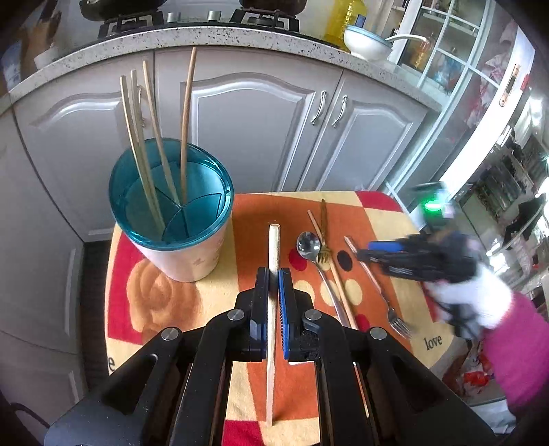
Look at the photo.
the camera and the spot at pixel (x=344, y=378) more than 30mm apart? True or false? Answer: true
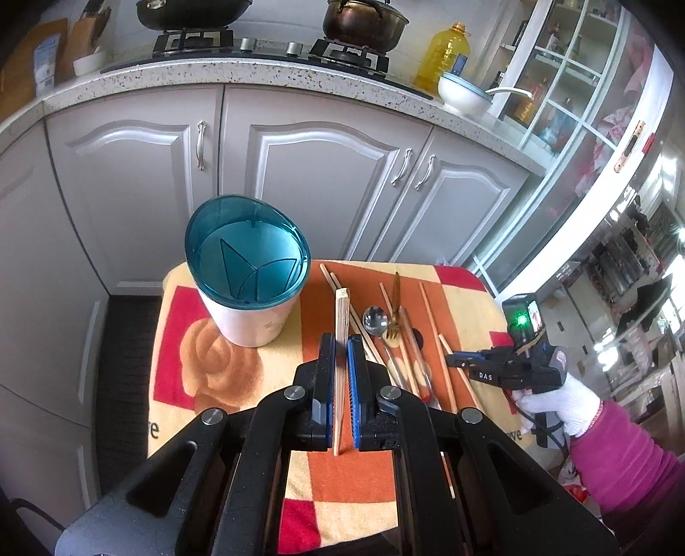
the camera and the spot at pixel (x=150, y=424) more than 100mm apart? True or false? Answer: true
